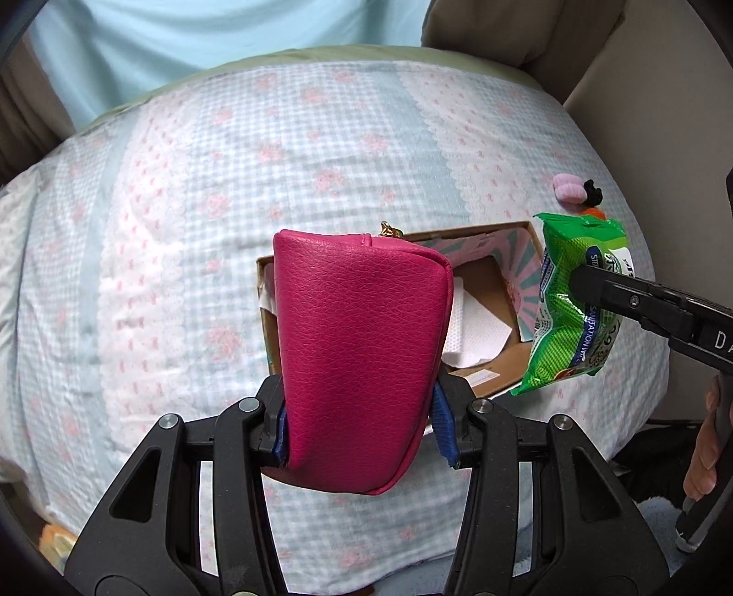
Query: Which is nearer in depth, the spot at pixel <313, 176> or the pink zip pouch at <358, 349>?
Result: the pink zip pouch at <358, 349>
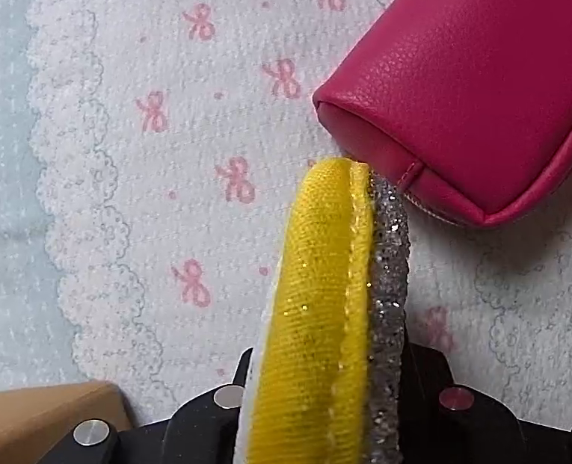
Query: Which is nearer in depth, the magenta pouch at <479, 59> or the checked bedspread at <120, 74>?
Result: the magenta pouch
